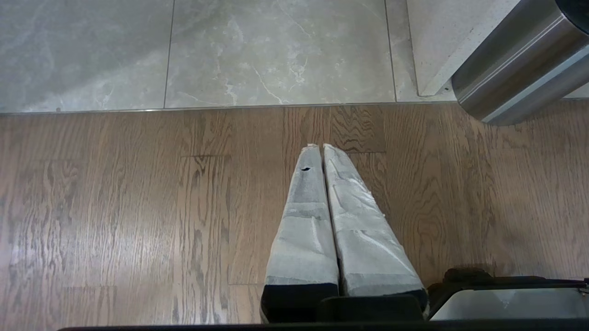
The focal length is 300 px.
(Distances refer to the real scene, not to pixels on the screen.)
What distance is there between the point at 84,312 and the point at 22,88? A rough figure will do.
62 cm
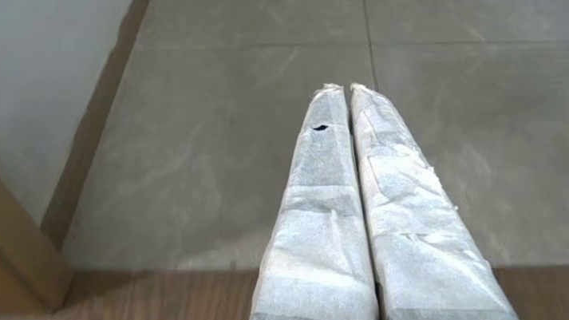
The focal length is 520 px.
What distance is there between the point at 506,86 and the point at 552,191? A rough figure will do.
30 cm
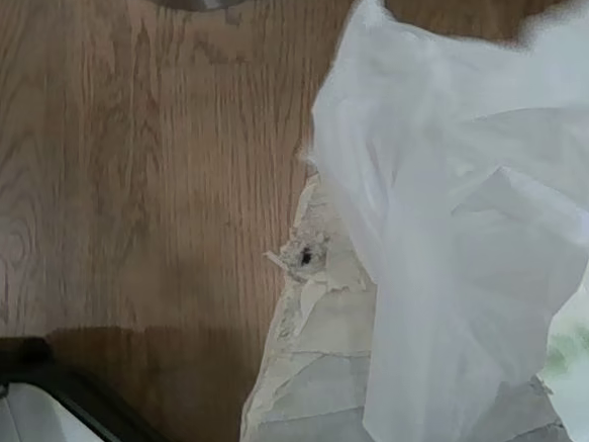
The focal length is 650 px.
What distance is there between the point at 152,45 and the point at 294,89? A rough figure will do.
17 cm
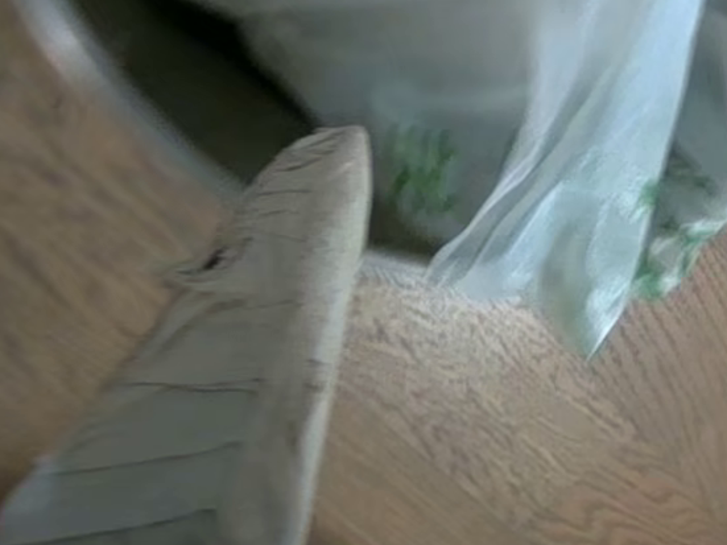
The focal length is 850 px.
What distance is there between the point at 413,478 and the point at 24,326? A rough figure will do.
28 cm
